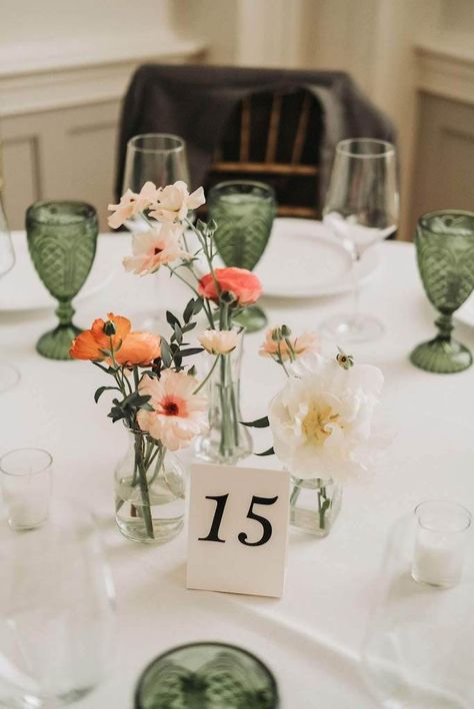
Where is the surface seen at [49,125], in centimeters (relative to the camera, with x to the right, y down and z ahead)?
(-54, -67, 274)

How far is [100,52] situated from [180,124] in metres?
0.72

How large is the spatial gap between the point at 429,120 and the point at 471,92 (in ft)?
0.72

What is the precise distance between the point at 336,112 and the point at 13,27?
1.04 meters

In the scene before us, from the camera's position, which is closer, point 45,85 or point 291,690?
point 291,690

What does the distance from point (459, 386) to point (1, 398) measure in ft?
1.94

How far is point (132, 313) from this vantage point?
4.67 feet

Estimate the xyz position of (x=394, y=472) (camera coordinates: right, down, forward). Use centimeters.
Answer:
(17, 13, 104)

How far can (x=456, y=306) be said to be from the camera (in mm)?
1280

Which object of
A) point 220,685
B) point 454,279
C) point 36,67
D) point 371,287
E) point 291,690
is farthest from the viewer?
point 36,67

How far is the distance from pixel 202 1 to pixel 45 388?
6.32 ft

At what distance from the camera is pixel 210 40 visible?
2814 millimetres

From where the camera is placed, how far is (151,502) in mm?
910

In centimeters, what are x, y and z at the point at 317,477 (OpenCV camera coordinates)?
(7, 10, 79)

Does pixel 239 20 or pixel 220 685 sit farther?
pixel 239 20

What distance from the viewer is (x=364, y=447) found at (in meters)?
0.77

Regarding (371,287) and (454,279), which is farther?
(371,287)

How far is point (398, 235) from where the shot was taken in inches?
116

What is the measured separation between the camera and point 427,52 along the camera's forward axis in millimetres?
2650

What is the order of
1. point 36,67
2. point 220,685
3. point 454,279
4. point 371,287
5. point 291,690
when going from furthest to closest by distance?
1. point 36,67
2. point 371,287
3. point 454,279
4. point 291,690
5. point 220,685

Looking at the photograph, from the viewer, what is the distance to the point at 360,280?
1521mm

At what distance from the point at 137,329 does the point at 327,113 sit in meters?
0.89

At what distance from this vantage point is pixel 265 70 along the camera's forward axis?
2111 mm
